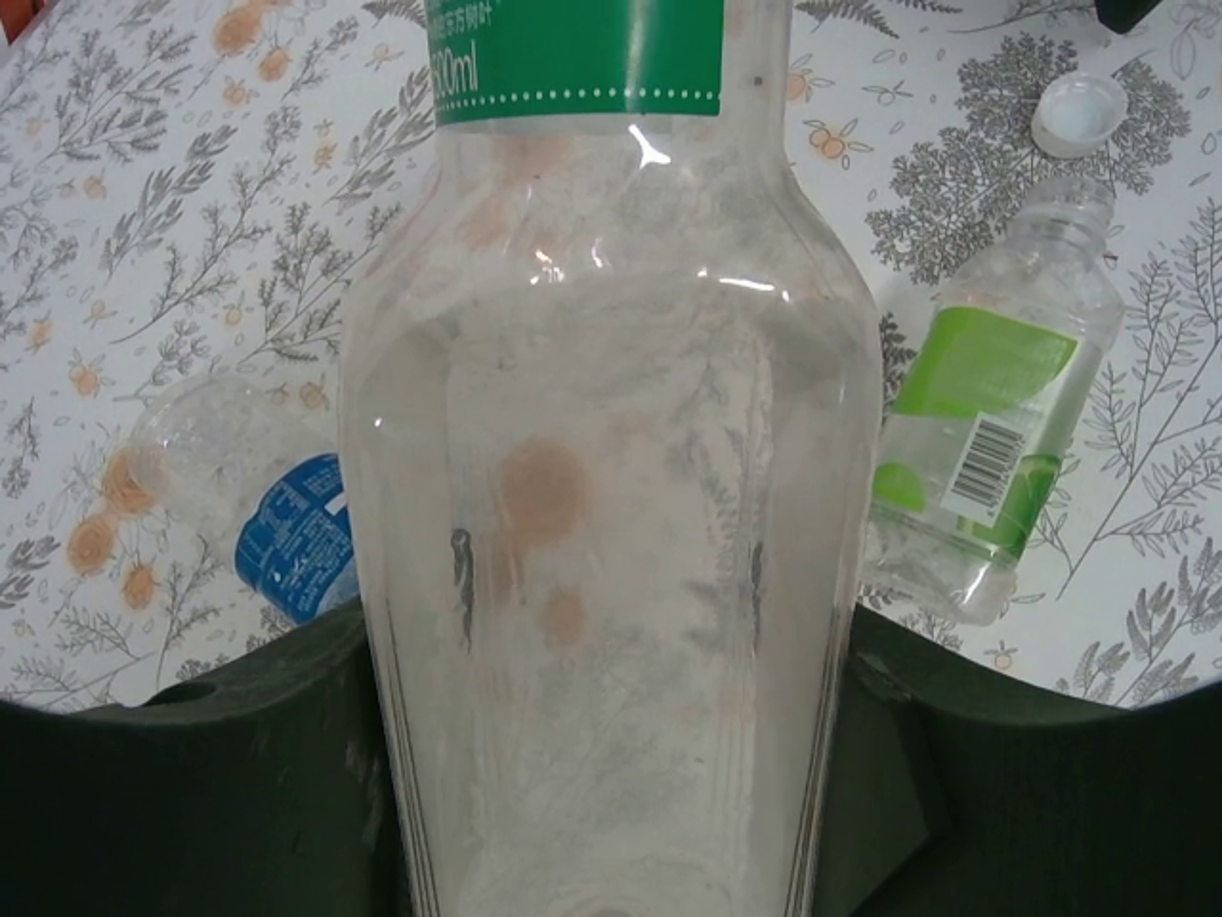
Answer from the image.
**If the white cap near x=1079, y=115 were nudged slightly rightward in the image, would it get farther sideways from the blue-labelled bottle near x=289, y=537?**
yes

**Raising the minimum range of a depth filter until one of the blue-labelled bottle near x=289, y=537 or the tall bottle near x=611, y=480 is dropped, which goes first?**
the tall bottle

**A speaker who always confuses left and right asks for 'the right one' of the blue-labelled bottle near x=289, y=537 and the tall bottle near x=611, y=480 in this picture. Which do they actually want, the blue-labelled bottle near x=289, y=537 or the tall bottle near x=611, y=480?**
the blue-labelled bottle

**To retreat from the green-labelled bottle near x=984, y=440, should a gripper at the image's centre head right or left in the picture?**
left

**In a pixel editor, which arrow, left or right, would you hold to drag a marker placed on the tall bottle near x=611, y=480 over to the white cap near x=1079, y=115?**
right

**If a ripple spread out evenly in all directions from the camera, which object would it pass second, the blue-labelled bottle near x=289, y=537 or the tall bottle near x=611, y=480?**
the blue-labelled bottle

